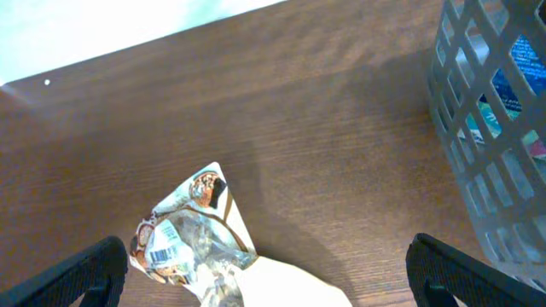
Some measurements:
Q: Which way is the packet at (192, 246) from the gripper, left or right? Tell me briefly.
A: The packet at (192, 246)? left.
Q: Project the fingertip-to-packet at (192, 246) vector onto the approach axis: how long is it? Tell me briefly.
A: The packet at (192, 246): 11.6 cm.
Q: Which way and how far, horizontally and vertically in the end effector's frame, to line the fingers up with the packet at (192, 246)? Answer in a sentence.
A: It's 7.3 cm to the left and 11.3 cm down in the gripper's frame.
